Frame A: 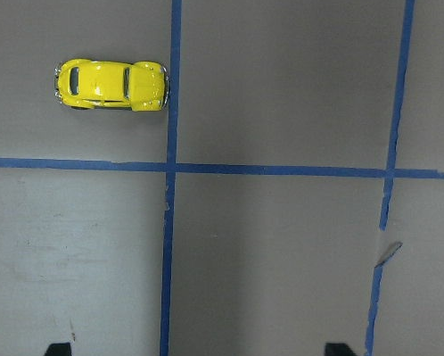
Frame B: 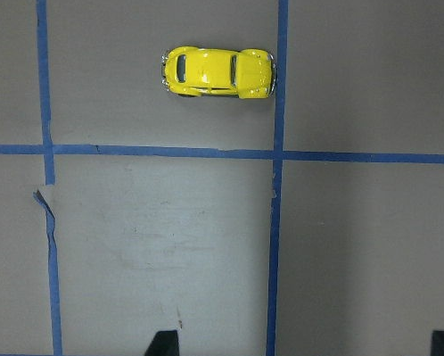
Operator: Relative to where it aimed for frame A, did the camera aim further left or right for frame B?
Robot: Left.
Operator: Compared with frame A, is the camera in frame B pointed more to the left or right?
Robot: Left.
